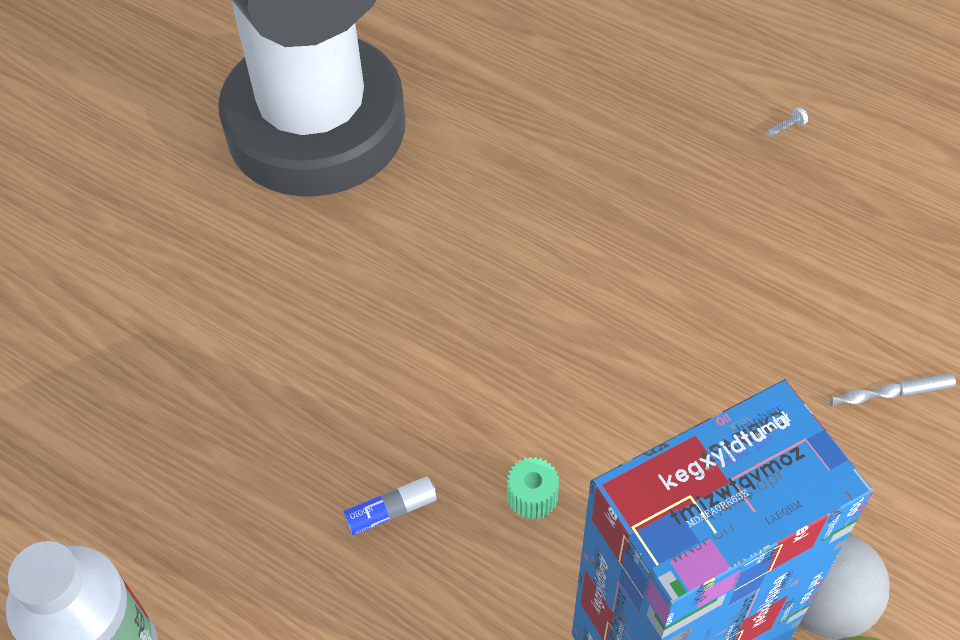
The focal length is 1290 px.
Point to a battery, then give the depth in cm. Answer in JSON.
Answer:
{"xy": [390, 505], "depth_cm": 69.5}

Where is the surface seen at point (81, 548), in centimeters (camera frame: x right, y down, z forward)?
(-19.0, 10.9, 61.4)

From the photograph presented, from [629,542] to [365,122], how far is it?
1.314ft

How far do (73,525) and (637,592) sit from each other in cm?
34.2

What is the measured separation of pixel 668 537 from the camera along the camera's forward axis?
1.635ft

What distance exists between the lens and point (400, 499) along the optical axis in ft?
2.285

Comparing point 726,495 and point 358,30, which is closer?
point 726,495

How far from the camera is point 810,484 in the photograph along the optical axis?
0.509 metres

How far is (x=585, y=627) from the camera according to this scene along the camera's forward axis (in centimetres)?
63.2

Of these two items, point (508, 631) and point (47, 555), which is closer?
point (47, 555)

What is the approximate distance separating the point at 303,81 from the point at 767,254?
30.3cm

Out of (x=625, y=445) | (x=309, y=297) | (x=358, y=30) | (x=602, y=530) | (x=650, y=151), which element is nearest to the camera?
(x=602, y=530)

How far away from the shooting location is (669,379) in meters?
0.750

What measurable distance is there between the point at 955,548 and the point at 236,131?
49.1cm

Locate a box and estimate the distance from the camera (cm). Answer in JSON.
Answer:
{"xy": [718, 528], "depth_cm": 50.0}

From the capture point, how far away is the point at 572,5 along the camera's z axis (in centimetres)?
91.6

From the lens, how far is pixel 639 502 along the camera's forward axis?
50.6cm

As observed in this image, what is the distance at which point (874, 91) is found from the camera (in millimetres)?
867

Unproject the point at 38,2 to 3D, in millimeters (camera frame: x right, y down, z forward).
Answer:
(-319, -229, 928)
